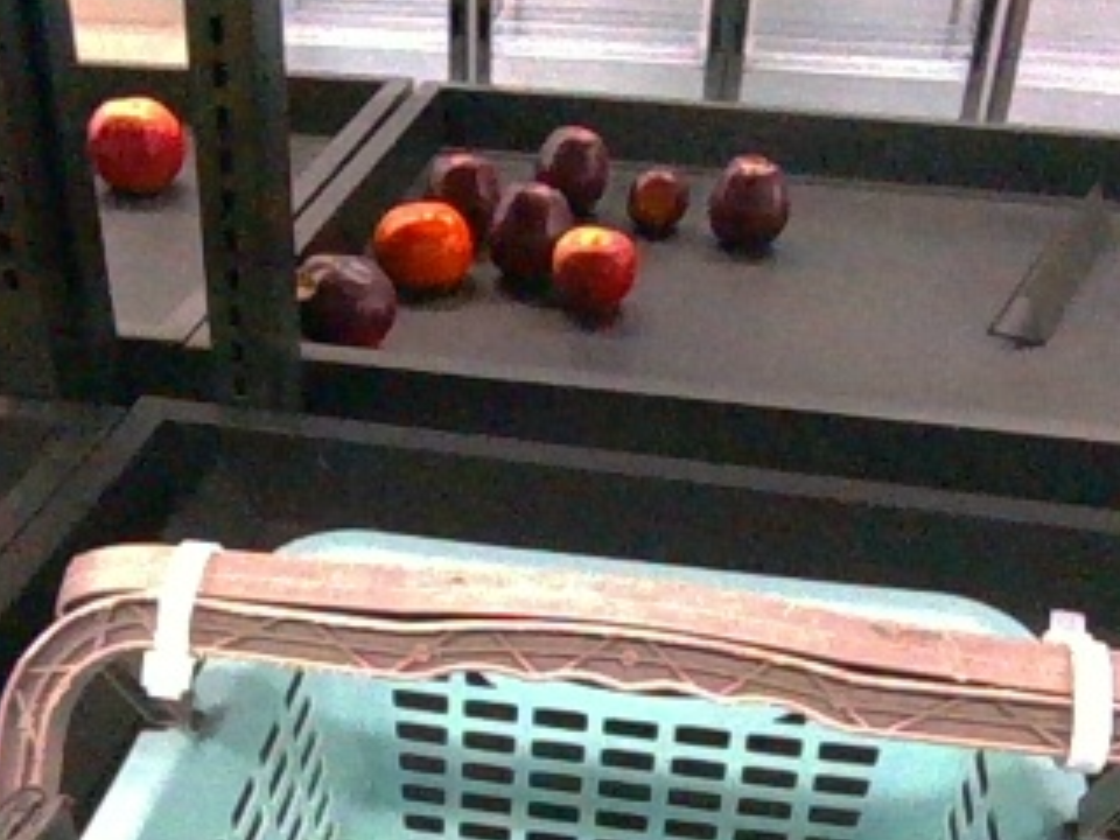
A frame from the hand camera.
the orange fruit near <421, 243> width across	0.09 m.
